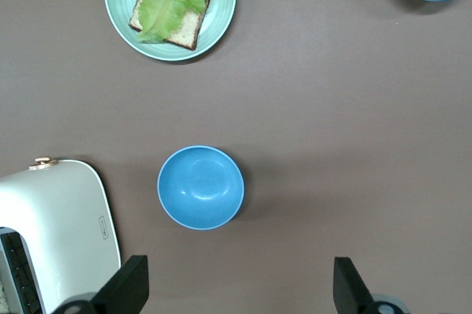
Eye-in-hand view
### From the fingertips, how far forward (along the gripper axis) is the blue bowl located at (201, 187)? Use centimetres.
35.8 centimetres.

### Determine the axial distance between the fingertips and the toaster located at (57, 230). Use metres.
0.235 metres.

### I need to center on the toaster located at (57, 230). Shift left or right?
Left.

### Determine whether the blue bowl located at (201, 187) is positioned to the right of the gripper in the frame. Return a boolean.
False

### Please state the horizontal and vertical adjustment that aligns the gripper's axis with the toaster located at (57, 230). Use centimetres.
25.7 centimetres left and 7.1 centimetres down.

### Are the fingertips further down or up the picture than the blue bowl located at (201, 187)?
Down.

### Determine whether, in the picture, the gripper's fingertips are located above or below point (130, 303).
Above.

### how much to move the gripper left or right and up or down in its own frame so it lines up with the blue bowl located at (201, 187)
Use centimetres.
9.2 centimetres left and 4.1 centimetres down.

